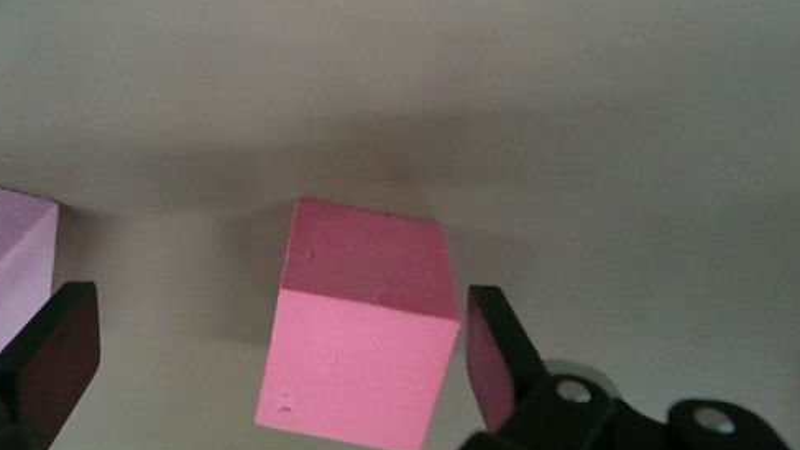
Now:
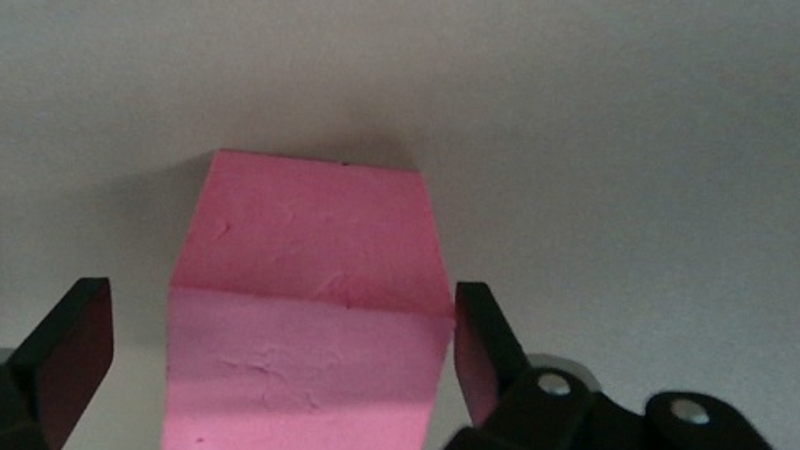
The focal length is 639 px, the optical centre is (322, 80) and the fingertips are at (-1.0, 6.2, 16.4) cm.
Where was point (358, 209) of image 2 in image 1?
[397, 246]
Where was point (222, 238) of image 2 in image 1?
[308, 262]
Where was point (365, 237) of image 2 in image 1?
[402, 266]
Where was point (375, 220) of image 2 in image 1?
[409, 255]
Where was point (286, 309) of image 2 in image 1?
[352, 310]
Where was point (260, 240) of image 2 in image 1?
[333, 264]
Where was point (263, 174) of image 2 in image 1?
[333, 219]
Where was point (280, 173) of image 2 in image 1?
[344, 218]
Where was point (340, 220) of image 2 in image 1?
[385, 253]
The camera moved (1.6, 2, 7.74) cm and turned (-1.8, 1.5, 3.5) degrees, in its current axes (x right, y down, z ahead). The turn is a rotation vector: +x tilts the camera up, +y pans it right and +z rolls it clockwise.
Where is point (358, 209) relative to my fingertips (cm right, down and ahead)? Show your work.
Same point in image 1: (397, 246)
Lens distortion: small
With the camera's turn undone = (397, 246) rotated by (1.8, -1.5, -3.5) degrees = (389, 220)
Shift in x = 389 - 358 = 31 px
Pixels from centre = 389 - 322 = 67 px
Depth = (focal length * move right - pixels from centre * move ahead) / shift = (639 * 1.6 - 67 * 7.74) / 31 = (1022.4 - 518.58) / 31 = 503.82 / 31 = 16.3 cm
Right of the camera = (x - centre x) * depth / focal length = (358 - 322) * 16.3 / 639 = 0.9 cm
Down from the camera = (y - centre y) * depth / focal length = (209 - 80) * 16.3 / 639 = 3.3 cm
Offset = (right, down, depth) - fingertips = (0.9, 3.3, 16.3) - (-1.0, 6.2, 16.4) = (1.9, -2.9, -0.1) cm
If I closed now, would that point be between the fingertips? no
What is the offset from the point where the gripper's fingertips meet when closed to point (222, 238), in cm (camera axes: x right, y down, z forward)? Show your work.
Same point in image 1: (308, 262)
Lens distortion: small
With the camera's turn undone = (308, 262) rotated by (1.8, -1.5, -3.5) degrees = (302, 242)
Shift in x = 302 - 222 = 80 px
Pixels from centre = 302 - 322 = -20 px
Depth = (focal length * move right - pixels from centre * move ahead) / shift = (639 * 1.6 - (-20) * 7.74) / 80 = (1022.4 - (-154.8)) / 80 = 1177.2 / 80 = 14.7 cm
Right of the camera = (x - centre x) * depth / focal length = (222 - 322) * 14.7 / 639 = -2.3 cm
Down from the camera = (y - centre y) * depth / focal length = (238 - 80) * 14.7 / 639 = 3.6 cm
Offset = (right, down, depth) - fingertips = (-2.3, 3.6, 14.7) - (-1.0, 6.2, 16.4) = (-1.3, -2.6, -1.7) cm
If I closed now, would that point be between the fingertips? no
